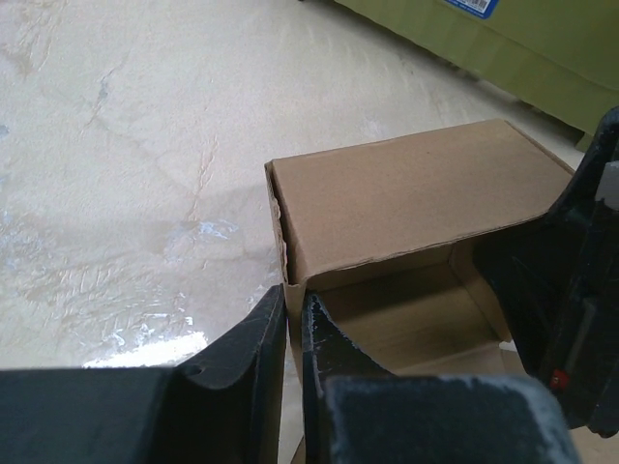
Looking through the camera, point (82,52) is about 27 cm away.
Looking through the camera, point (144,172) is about 25 cm away.
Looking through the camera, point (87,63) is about 27 cm away.
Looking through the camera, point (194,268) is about 23 cm away.
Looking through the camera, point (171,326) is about 22 cm away.
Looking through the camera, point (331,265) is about 12 cm away.
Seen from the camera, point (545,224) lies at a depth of 13 cm.
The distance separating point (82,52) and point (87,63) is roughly 1 cm.
